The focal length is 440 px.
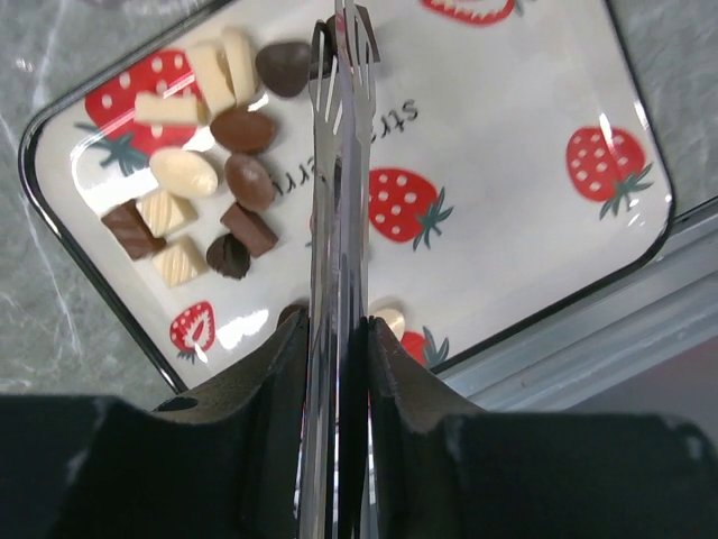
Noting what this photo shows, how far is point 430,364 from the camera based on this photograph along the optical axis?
1.021 ft

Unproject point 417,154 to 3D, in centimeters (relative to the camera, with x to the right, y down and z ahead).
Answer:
(3.8, -7.5, 27.9)

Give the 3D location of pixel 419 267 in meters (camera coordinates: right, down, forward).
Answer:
(0.042, -0.003, 0.298)

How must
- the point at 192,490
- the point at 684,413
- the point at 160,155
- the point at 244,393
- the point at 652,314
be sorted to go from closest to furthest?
the point at 192,490 → the point at 244,393 → the point at 160,155 → the point at 652,314 → the point at 684,413

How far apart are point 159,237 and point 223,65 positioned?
4.38 inches

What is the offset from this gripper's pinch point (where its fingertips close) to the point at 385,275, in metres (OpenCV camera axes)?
(0.025, -0.015, 0.149)

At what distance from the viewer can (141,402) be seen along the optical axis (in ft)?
1.048

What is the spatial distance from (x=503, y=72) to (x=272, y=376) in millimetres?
252

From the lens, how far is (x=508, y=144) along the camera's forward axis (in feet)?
0.916

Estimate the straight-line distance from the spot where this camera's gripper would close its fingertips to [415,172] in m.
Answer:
0.162

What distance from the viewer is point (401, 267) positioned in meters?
0.298

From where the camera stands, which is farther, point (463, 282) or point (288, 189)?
point (463, 282)

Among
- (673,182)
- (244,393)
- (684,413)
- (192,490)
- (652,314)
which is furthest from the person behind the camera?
(684,413)

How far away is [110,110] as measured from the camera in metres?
0.258

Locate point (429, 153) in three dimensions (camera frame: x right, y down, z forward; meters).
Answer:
(0.045, -0.076, 0.279)

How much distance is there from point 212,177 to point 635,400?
1.142 feet

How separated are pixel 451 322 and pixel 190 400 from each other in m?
0.250

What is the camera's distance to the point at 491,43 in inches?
10.34

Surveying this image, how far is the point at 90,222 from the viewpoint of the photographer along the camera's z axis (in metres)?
0.274

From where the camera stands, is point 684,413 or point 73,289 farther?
point 684,413

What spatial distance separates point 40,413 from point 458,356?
0.296 m

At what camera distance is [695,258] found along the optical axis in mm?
310

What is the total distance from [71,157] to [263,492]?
26.8 centimetres

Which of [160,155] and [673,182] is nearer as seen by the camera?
[160,155]

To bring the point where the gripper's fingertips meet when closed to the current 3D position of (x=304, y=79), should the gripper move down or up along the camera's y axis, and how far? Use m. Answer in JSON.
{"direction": "up", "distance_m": 0.126}

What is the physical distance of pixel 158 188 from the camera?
0.276 meters

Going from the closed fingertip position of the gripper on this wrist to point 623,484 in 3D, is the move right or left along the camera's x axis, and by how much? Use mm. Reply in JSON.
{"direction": "right", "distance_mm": 25}
